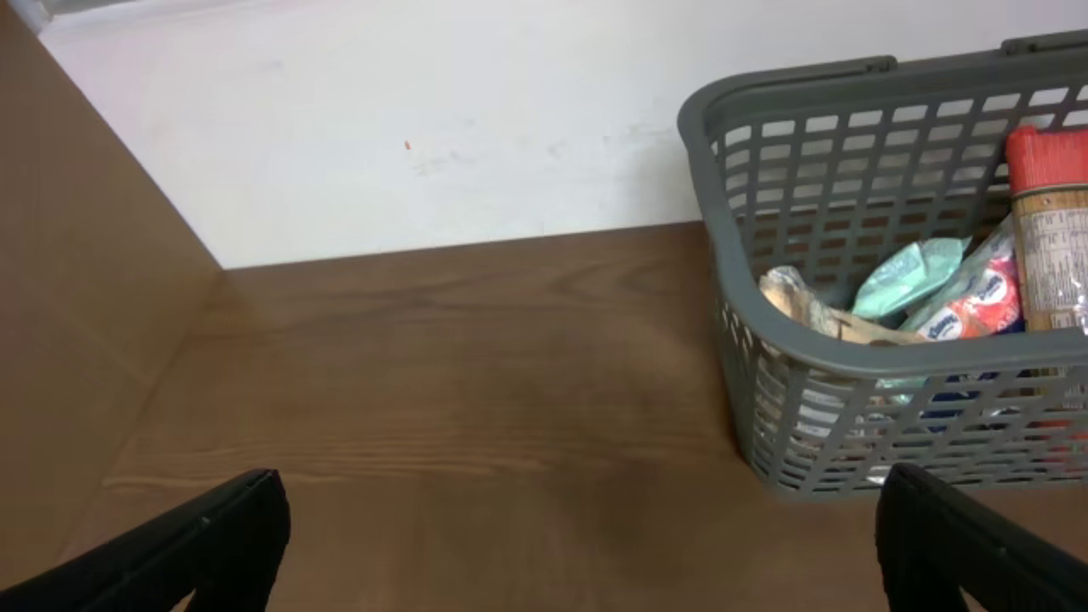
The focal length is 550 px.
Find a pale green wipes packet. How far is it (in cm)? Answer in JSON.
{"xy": [912, 274], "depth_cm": 51.3}
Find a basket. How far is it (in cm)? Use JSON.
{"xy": [847, 152], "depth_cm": 48.1}
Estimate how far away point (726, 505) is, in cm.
49.9
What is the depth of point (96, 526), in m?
0.576
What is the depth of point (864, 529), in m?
0.468
